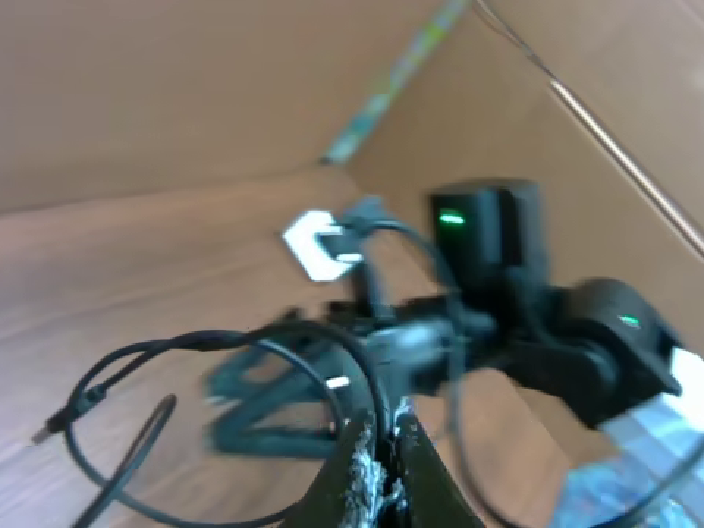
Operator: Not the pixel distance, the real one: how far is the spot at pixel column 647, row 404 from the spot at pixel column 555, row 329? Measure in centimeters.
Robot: 6.3cm
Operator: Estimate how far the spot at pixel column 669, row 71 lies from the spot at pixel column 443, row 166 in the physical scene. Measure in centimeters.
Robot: 40.6cm
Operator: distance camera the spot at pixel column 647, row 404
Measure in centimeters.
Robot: 24.9cm
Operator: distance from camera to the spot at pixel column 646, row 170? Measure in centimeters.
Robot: 71.5cm
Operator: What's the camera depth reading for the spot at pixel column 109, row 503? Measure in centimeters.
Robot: 49.0cm
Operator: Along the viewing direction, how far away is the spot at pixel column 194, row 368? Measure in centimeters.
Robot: 62.0cm
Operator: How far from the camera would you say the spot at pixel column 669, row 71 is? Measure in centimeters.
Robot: 66.5cm
